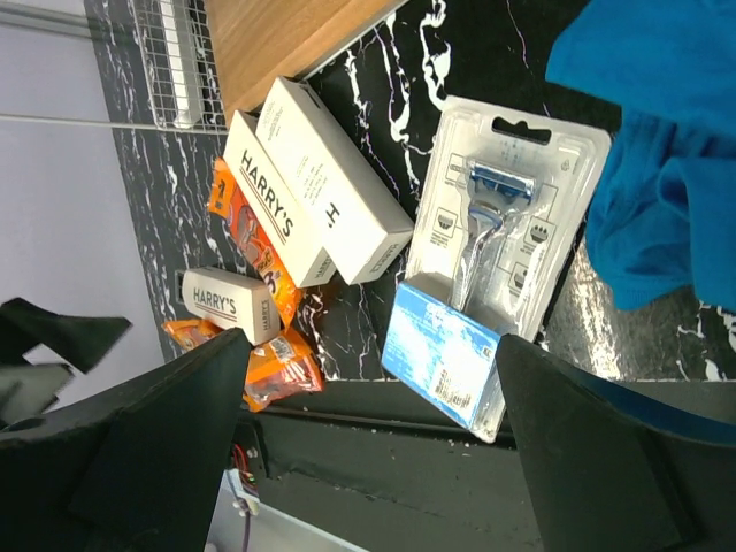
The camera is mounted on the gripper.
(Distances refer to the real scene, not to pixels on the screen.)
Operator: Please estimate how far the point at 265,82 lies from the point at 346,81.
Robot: I'd say 9.7 centimeters.
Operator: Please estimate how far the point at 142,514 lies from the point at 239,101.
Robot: I'd say 42.2 centimeters.
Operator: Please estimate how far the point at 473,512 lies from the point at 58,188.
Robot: I'd say 85.4 centimeters.
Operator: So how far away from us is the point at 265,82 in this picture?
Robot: Close to 39.6 centimeters.
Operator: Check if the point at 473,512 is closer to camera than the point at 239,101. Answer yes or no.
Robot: Yes.
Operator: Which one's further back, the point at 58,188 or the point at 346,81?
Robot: The point at 58,188 is further.
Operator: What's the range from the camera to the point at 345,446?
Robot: Close to 42.1 centimeters.
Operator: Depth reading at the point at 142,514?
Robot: Around 8.1 centimeters.
